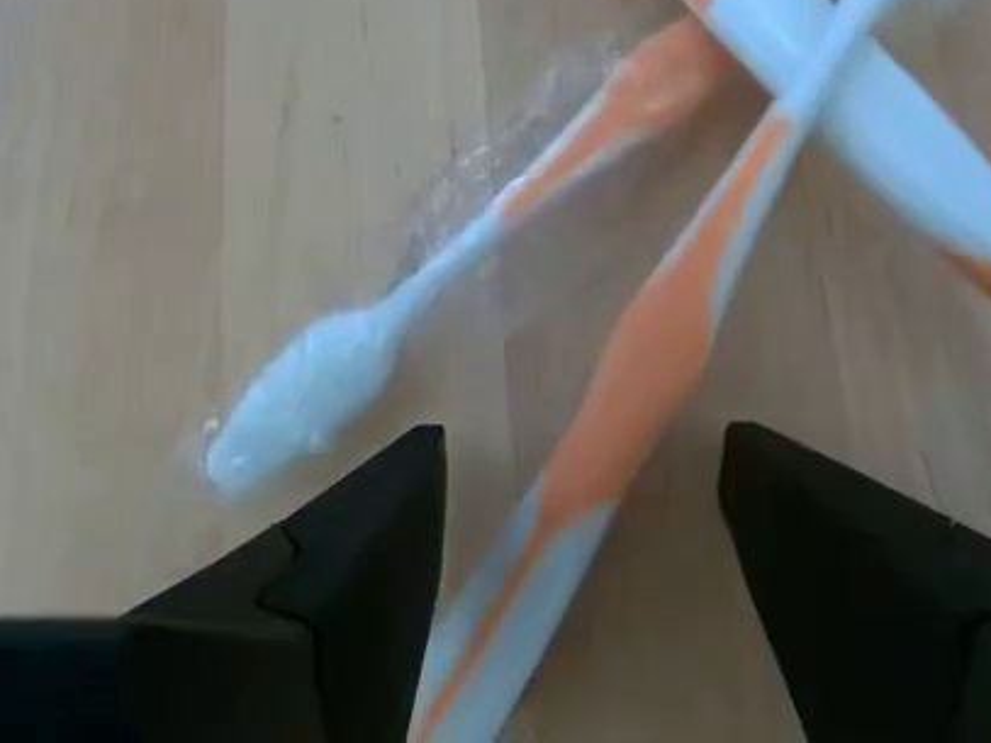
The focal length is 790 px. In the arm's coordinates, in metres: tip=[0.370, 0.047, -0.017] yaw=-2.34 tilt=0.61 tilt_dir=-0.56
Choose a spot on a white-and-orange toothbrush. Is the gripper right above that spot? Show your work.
White-and-orange toothbrush: at (485, 617)
Spot straight below the gripper: (583, 449)
Offset right in the picture ~ -0.012 m
Offset up in the picture ~ -0.021 m
Picture right, in the arm's axes = (cos(yaw), sin(yaw)) = (cos(-2.34), sin(-2.34)) = (-0.696, -0.718)
Picture up, in the arm's axes = (-sin(yaw), cos(yaw)) = (0.718, -0.696)
Move = offset right * picture right + offset up * picture up = -0.012 * (-0.696, -0.718) + (-0.021) * (0.718, -0.696) = (-0.007, 0.023) m
Goal = tip + move = (0.370, 0.047) + (-0.007, 0.023) = (0.363, 0.070) m
Distance to move = sqrt((-0.007)**2 + 0.023**2) = 0.024 m
Lined up (within 0.02 m)? 0.024 >= 0.02, so no
